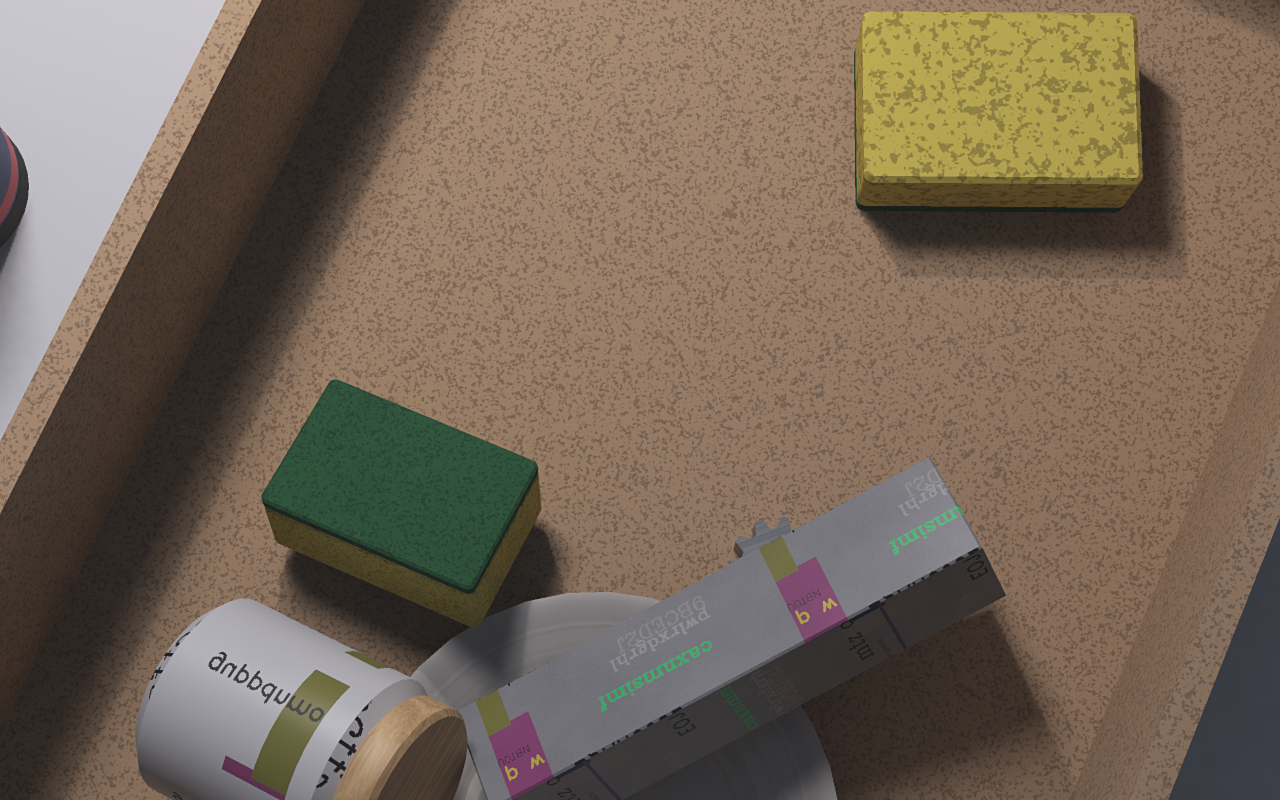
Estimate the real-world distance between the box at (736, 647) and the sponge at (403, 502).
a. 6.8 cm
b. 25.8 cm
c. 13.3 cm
c. 13.3 cm
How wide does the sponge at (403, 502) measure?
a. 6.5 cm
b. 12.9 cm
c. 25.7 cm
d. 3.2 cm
a. 6.5 cm
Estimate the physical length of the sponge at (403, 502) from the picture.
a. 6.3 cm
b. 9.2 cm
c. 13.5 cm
b. 9.2 cm
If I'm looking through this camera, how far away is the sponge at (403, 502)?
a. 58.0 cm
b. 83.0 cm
b. 83.0 cm
